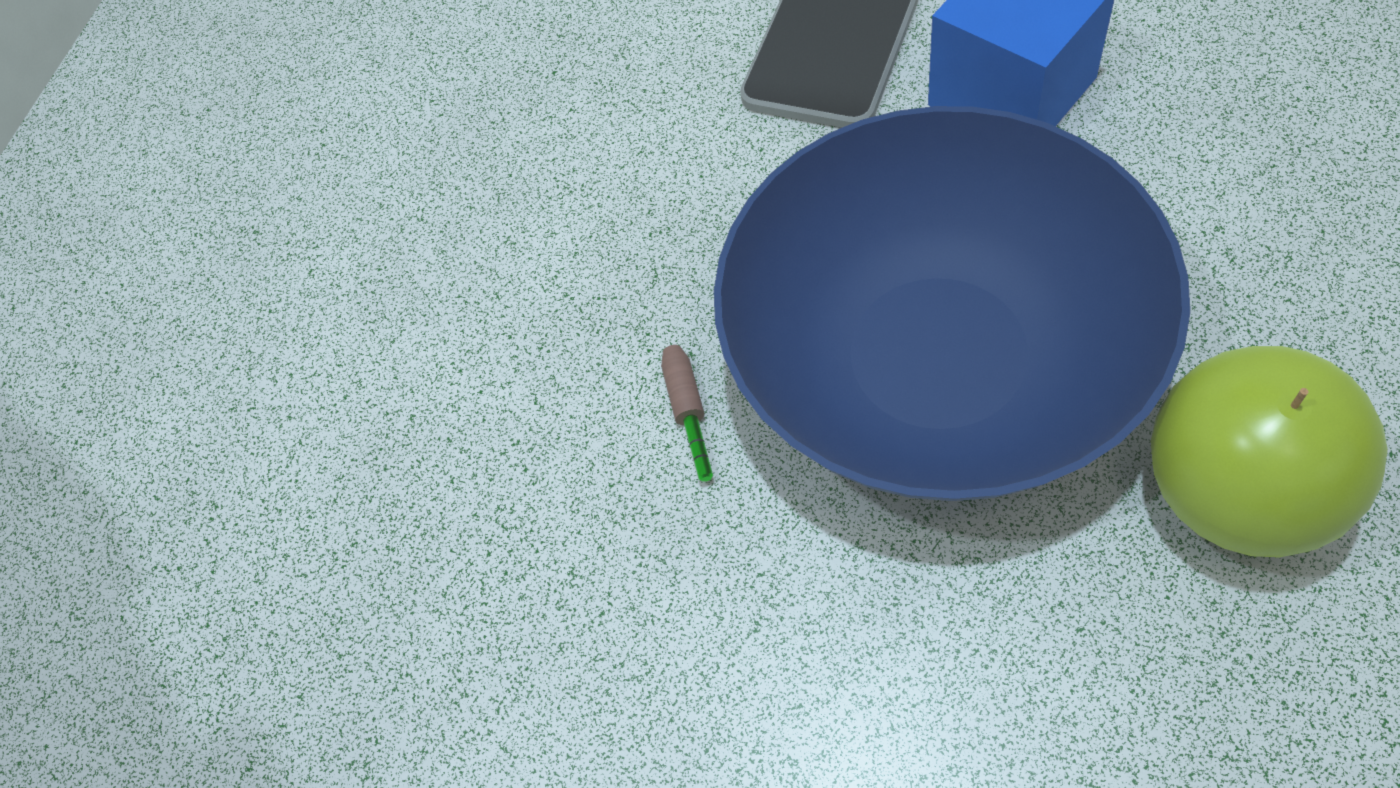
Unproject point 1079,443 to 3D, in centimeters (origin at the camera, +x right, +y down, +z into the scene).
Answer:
(14.3, 1.9, 43.2)

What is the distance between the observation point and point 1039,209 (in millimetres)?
490

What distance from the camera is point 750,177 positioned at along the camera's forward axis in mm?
553

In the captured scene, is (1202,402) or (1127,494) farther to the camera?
(1127,494)

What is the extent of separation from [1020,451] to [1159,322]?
7.2 centimetres

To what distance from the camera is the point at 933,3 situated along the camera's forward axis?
0.590 m

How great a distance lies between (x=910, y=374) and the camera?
486mm

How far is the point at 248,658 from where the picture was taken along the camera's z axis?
18.53 inches

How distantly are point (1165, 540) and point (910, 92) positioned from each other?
0.821 feet

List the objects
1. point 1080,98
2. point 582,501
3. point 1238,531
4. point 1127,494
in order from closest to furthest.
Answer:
point 1238,531
point 1127,494
point 582,501
point 1080,98

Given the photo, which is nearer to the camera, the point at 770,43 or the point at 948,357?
the point at 948,357

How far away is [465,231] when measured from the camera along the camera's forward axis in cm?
56.1

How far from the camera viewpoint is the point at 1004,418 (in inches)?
18.47

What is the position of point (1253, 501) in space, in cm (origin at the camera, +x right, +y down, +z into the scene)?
(18.6, 3.6, 38.6)

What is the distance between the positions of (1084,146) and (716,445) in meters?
0.194

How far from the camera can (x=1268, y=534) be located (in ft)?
1.284

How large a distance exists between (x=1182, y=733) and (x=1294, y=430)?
0.115 meters
